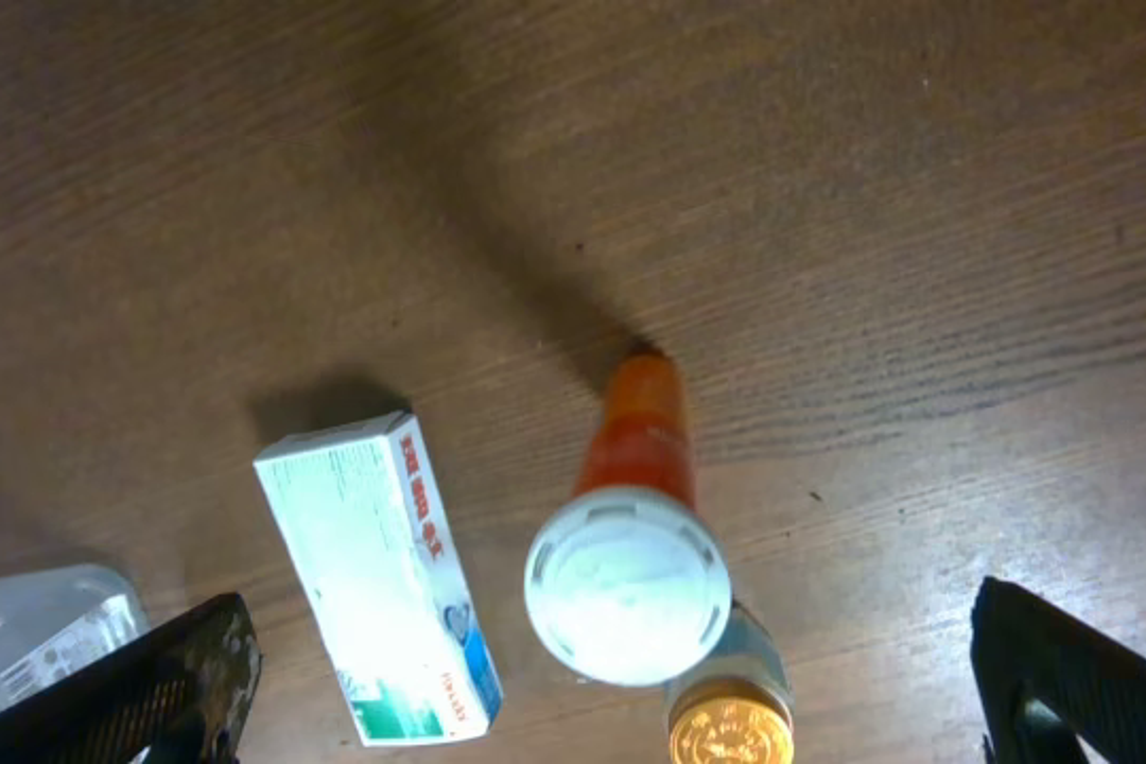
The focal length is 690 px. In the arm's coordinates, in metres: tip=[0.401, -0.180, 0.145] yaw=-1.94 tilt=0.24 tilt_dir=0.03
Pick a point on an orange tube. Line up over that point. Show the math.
Orange tube: pixel (641, 444)
Where the gripper would land: (595, 571)
Gap right in the picture ≈ 0.007 m
Gap up in the picture ≈ 0.010 m
Picture right, in the arm's axes = (cos(yaw), sin(yaw)) = (cos(-1.94), sin(-1.94)) = (-0.361, -0.933)
Picture up, in the arm's axes = (-sin(yaw), cos(yaw)) = (0.933, -0.361)
Move = gap right · picture right + gap up · picture up = 0.007 · (-0.361, -0.933) + 0.010 · (0.933, -0.361) = (0.007, -0.010) m
Goal = tip + move = (0.401, -0.180) + (0.007, -0.010) = (0.408, -0.190) m
Distance to move = √(0.007² + (-0.010)²) = 0.012 m
Lined up before the move (within 0.02 m)? 0.012 < 0.02, so yes
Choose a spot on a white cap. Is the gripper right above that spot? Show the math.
White cap: pixel (627, 574)
Where the gripper would land: (595, 571)
Gap right in the picture ≈ 0.005 m
Gap up in the picture ≈ 0.000 m
Picture right, in the arm's axes = (cos(yaw), sin(yaw)) = (cos(-1.94), sin(-1.94)) = (-0.361, -0.933)
Picture up, in the arm's axes = (-sin(yaw), cos(yaw)) = (0.933, -0.361)
Move = gap right · picture right + gap up · picture up = 0.005 · (-0.361, -0.933) + 0.000 · (0.933, -0.361) = (-0.002, -0.005) m
Goal = tip + move = (0.401, -0.180) + (-0.002, -0.005) = (0.399, -0.185) m
Distance to move = √((-0.002)² + (-0.005)²) = 0.005 m
Lined up (within 0.02 m)? 0.005 < 0.02, so yes
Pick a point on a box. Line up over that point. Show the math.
Box: pixel (349, 484)
Where the gripper would land: (595, 571)
Gap right in the picture ≈ -0.094 m
Gap up in the picture ≈ -0.030 m (measured parallel to the ground, though from here the point appears above the landing spot)
Picture right, in the arm's axes = (cos(yaw), sin(yaw)) = (cos(-1.94), sin(-1.94)) = (-0.361, -0.933)
Picture up, in the arm's axes = (-sin(yaw), cos(yaw)) = (0.933, -0.361)
Move = gap right · picture right + gap up · picture up = -0.094 · (-0.361, -0.933) + (-0.030) · (0.933, -0.361) = (0.006, 0.099) m
Goal = tip + move = (0.401, -0.180) + (0.006, 0.099) = (0.407, -0.081) m
Distance to move = √(0.006² + 0.099²) = 0.099 m
Lined up before the move (within 0.02 m)? 0.099 ≥ 0.02, so no
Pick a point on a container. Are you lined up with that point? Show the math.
Container: pixel (731, 699)
Where the gripper would land: (595, 571)
Gap right in the picture ≈ 0.036 m
Gap up in the picture ≈ -0.087 m
Picture right, in the arm's axes = (cos(yaw), sin(yaw)) = (cos(-1.94), sin(-1.94)) = (-0.361, -0.933)
Picture up, in the arm's axes = (-sin(yaw), cos(yaw)) = (0.933, -0.361)
Move = gap right · picture right + gap up · picture up = 0.036 · (-0.361, -0.933) + (-0.087) · (0.933, -0.361) = (-0.094, -0.002) m
Goal = tip + move = (0.401, -0.180) + (-0.094, -0.002) = (0.307, -0.182) m
Distance to move = √((-0.094)² + (-0.002)²) = 0.094 m
Lined up (within 0.02 m)? 0.094 ≥ 0.02, so no
